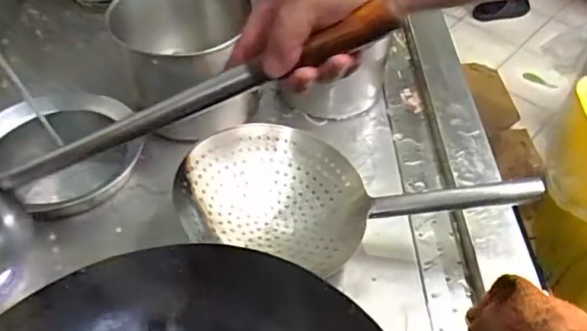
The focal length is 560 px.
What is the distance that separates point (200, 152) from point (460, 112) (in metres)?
0.47

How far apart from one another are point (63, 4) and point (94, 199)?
1.849 ft

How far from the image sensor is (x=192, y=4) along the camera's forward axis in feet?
3.35

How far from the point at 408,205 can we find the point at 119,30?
574 millimetres

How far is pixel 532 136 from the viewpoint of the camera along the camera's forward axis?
2122 millimetres

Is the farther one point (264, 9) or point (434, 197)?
point (434, 197)

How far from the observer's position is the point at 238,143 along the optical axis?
828 mm

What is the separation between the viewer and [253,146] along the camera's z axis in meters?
0.84

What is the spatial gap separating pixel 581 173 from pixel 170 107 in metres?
1.16

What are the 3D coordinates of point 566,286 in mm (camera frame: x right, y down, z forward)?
(733, 324, 1439)

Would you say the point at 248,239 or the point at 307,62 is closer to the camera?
the point at 307,62

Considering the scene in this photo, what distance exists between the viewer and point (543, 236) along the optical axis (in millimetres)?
1396

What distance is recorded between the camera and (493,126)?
7.487ft

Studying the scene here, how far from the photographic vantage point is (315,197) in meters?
0.82

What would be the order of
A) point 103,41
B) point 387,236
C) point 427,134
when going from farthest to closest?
point 103,41 → point 427,134 → point 387,236

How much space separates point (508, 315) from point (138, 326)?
0.41 meters

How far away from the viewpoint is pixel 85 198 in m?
0.85

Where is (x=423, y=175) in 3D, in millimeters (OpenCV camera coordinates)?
(216, 17, 912)

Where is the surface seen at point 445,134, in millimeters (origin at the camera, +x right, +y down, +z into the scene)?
(262, -52, 946)

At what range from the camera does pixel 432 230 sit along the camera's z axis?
821 mm

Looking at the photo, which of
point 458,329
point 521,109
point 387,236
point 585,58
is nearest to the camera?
point 458,329

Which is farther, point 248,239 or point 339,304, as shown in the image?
point 248,239

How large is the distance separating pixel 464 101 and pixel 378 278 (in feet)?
1.32
